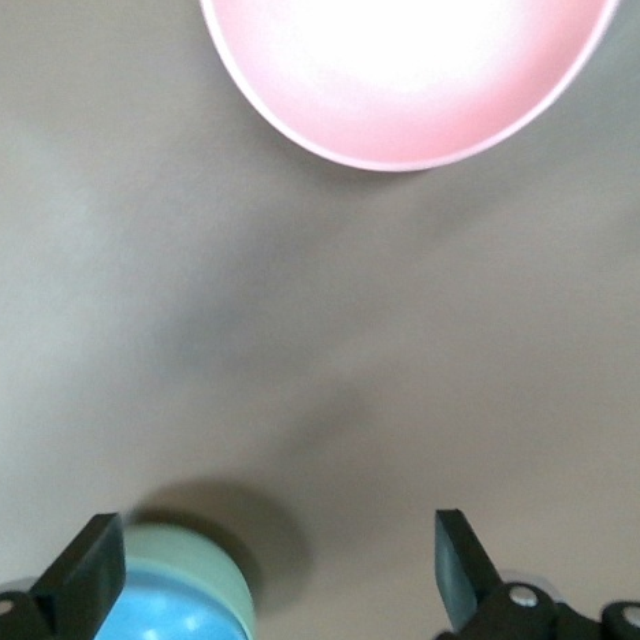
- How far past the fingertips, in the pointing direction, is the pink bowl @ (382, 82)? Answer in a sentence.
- Along the tool axis, the pink bowl @ (382, 82) sits beyond the tool tip by 72 mm.
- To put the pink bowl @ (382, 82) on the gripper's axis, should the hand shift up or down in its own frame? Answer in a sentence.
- For pointing at the pink bowl @ (382, 82), the required vertical shift in the tool frame is up.
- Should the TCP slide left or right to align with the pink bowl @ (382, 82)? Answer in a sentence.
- The lateral correction needed for the pink bowl @ (382, 82) is to the right.
